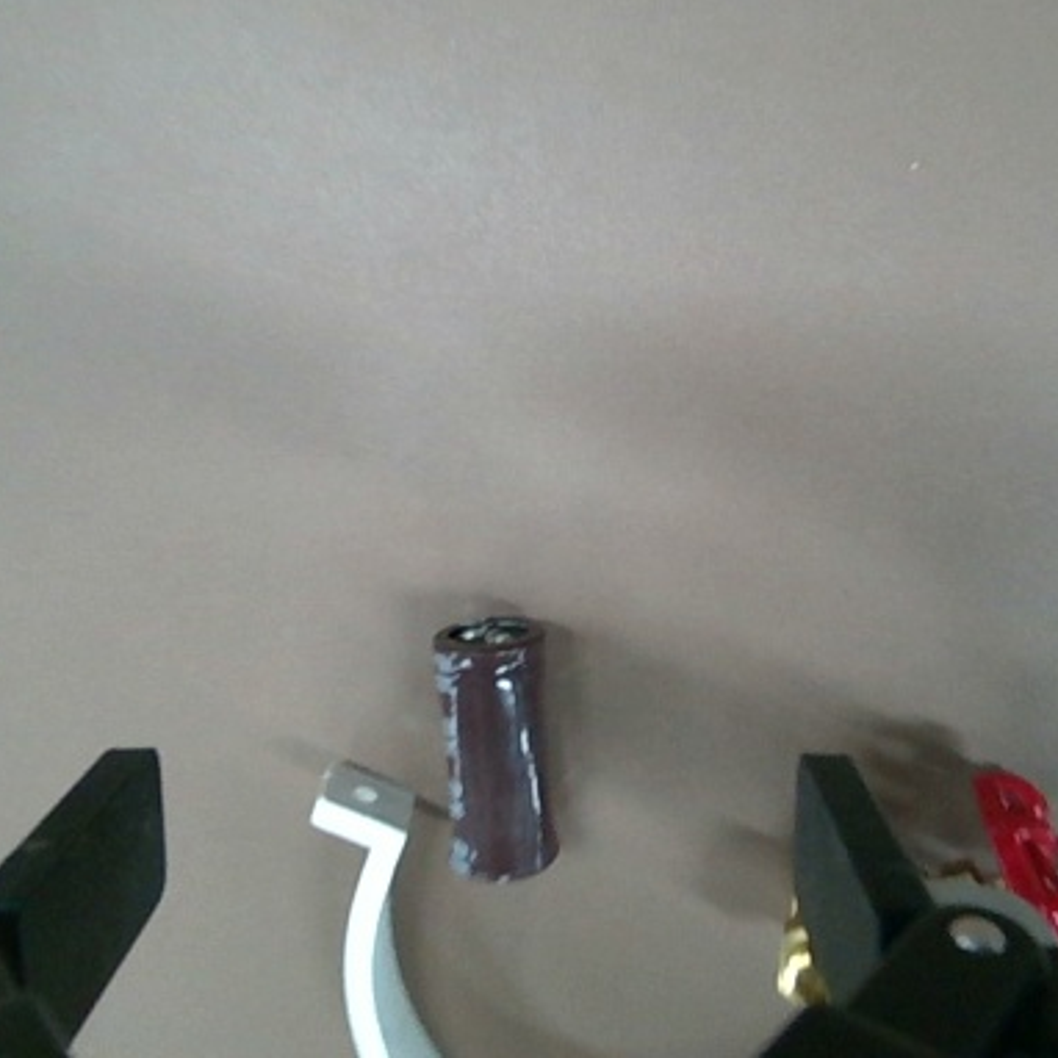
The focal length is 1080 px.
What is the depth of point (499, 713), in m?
0.27
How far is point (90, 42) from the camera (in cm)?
29.6
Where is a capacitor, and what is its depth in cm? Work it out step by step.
Position in the image: (494, 746)
Opposite edges: (487, 619), (505, 881)
Apparent size = √((505 - 487)² + (881 - 619)²) = 263 px
Physical size ≈ 6.6 cm
Distance from the camera = focal length · physical size / apparent size = 1080 · 6.6 / 263 = 27.1 cm
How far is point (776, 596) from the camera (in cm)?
28.5
